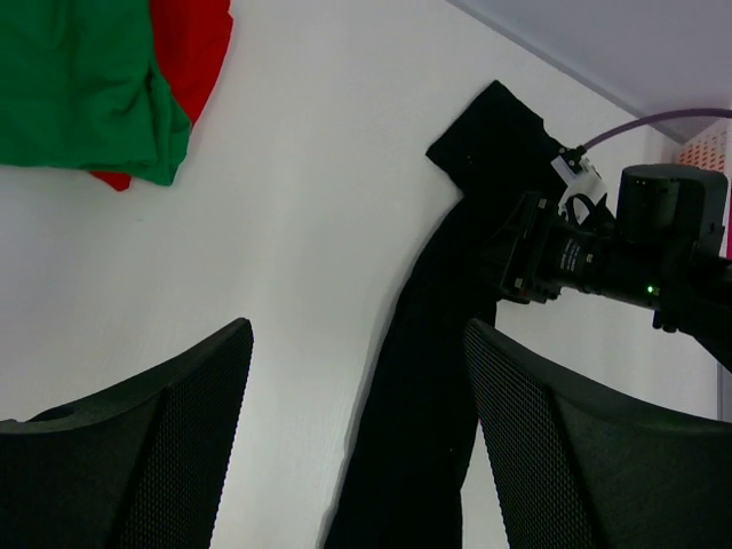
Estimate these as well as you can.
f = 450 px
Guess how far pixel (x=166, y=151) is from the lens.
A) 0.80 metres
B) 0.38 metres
B
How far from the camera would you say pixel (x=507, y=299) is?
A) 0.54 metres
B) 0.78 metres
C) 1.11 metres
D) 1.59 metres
A
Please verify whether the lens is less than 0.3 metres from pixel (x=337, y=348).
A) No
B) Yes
A
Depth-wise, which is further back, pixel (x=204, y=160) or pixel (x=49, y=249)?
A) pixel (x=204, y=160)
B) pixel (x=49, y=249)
A
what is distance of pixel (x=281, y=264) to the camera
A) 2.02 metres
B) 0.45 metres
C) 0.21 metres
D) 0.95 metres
B
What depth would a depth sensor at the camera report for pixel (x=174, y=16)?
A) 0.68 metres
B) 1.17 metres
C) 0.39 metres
C
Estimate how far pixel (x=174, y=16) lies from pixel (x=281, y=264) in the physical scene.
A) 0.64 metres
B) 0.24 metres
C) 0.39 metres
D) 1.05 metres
B
